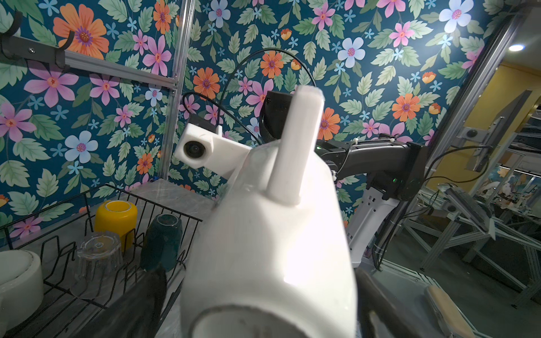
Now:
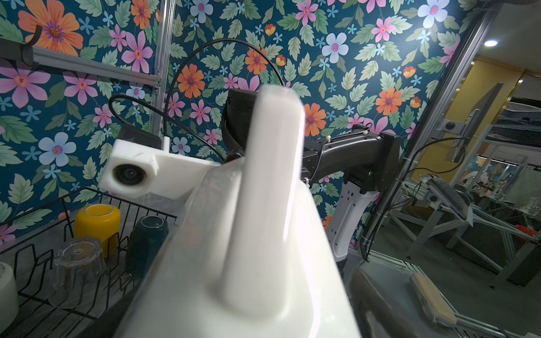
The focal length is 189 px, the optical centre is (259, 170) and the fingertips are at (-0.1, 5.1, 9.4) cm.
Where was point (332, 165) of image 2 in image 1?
[357, 165]
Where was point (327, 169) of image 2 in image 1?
[352, 168]
